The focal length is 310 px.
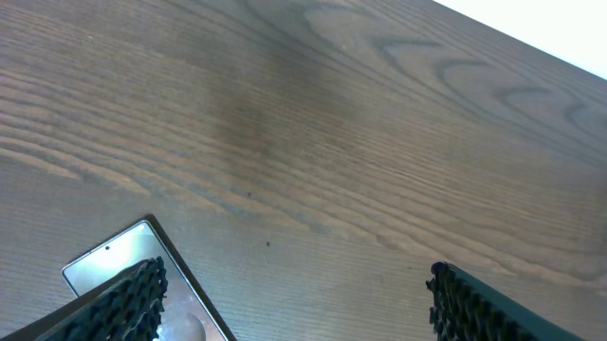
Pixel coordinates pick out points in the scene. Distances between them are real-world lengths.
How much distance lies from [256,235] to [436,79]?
315 mm

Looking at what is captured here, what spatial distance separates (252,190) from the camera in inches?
12.58

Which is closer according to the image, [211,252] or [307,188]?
[211,252]

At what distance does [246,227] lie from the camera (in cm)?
31.2

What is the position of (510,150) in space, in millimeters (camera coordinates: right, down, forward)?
(292, -30, 436)

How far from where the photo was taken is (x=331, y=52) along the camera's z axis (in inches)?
14.76

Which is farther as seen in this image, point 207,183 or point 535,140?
point 535,140

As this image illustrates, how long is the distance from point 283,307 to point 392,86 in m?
0.291

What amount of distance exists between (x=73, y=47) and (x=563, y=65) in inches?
26.85

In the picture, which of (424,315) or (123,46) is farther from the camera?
(424,315)

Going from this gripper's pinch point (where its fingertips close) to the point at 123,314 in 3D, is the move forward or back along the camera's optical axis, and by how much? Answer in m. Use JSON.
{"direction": "back", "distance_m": 0.022}

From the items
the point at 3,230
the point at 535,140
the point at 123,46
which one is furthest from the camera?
the point at 535,140

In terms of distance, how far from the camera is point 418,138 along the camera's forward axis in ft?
1.286

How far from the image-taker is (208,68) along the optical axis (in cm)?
32.7

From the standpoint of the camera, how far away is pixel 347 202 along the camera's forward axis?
349 mm

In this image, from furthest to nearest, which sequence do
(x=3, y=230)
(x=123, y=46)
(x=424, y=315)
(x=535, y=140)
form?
(x=535, y=140), (x=424, y=315), (x=123, y=46), (x=3, y=230)

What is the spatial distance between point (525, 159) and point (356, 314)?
33.4 centimetres

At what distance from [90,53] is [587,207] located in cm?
68.0

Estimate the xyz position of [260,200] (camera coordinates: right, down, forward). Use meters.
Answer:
(-0.047, 0.030, 0.320)

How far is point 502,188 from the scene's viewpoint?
0.420m

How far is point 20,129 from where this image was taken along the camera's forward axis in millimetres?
269

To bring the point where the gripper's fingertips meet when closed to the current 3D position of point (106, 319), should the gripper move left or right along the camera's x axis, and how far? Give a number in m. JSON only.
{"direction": "left", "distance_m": 0.043}

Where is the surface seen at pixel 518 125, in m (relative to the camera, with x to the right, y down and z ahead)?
(0.312, -0.067, 0.449)

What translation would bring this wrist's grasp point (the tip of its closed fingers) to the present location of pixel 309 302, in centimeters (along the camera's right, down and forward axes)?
(0.5, 10.3, 22.3)

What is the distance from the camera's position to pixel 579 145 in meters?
0.481

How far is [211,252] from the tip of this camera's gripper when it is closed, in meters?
0.227

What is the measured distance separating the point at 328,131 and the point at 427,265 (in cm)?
19.8
